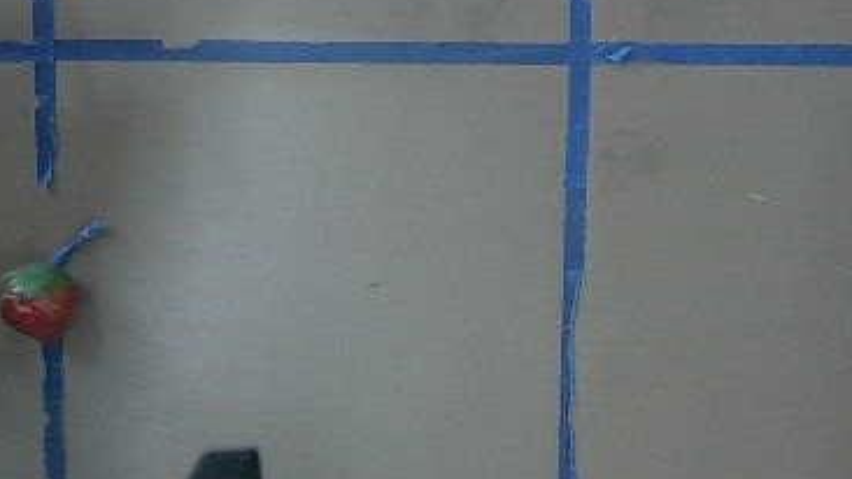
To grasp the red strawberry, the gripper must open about 32 millimeters.
